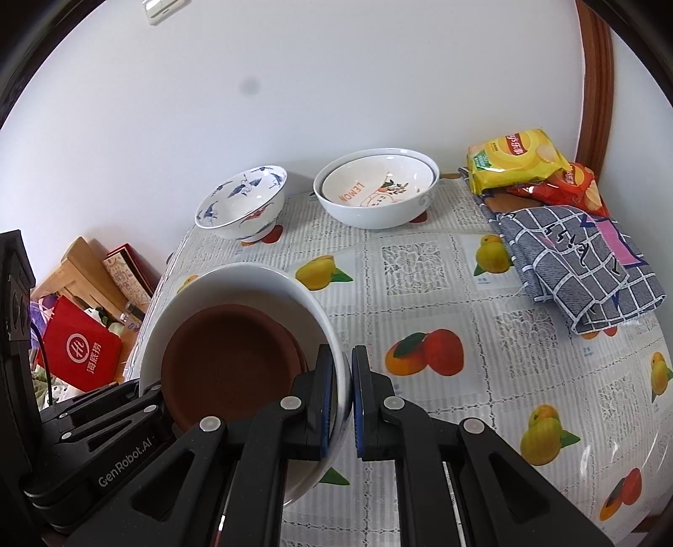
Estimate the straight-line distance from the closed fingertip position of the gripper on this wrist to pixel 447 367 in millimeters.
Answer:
163

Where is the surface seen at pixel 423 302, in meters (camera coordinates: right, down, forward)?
(0.096, 0.018, 0.295)

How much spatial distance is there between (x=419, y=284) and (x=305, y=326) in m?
0.221

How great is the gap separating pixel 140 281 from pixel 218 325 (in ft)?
2.588

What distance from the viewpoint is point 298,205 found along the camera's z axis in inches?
19.02

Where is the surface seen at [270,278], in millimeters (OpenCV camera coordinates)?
(-35, -4, 125)

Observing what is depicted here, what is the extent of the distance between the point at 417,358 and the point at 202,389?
21.1cm

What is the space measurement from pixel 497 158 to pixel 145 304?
40.67 inches

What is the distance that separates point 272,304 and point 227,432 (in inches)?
3.03

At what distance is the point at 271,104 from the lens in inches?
14.74

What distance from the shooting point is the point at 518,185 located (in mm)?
346

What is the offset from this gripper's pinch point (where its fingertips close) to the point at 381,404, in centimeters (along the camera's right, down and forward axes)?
(1.2, 0.2, -5.1)

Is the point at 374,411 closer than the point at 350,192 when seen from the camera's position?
Yes

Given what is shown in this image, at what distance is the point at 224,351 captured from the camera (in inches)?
4.77

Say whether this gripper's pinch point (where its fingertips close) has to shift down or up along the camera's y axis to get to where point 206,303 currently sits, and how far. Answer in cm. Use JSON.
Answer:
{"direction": "up", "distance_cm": 2.7}

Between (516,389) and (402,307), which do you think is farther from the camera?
(402,307)

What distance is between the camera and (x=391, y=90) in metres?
0.354

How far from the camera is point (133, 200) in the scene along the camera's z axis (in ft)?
1.632

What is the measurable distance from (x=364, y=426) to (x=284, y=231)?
40.9 centimetres

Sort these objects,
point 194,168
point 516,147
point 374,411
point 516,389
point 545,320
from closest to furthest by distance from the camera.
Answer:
point 374,411
point 516,389
point 545,320
point 516,147
point 194,168

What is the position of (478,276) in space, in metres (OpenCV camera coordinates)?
(0.175, -0.014, 0.300)

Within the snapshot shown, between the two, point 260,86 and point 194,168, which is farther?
point 194,168

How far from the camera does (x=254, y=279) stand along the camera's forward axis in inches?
5.13

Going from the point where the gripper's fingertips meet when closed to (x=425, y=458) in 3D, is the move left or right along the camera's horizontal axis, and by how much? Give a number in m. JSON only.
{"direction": "right", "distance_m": 0.020}

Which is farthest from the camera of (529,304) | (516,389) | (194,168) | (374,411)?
(194,168)

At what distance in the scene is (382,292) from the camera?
1.039 feet

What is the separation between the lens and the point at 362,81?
344 millimetres
